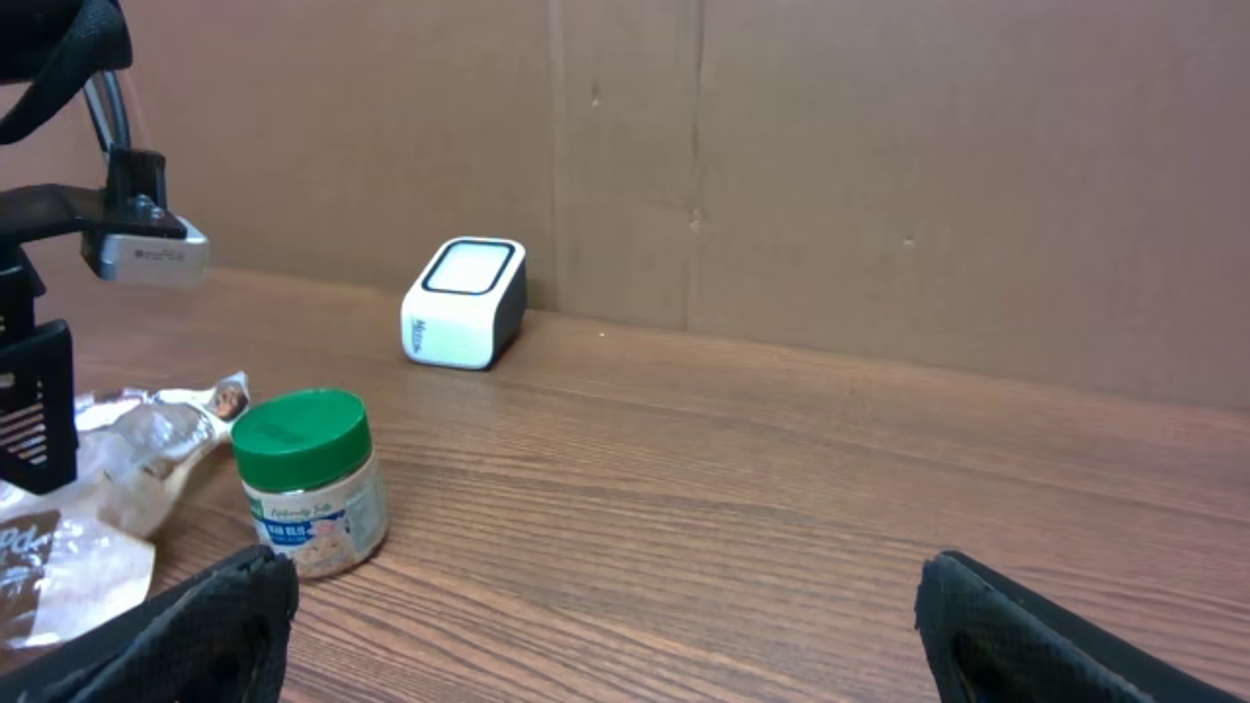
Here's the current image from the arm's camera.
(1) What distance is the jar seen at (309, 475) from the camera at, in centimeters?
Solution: 31.1 cm
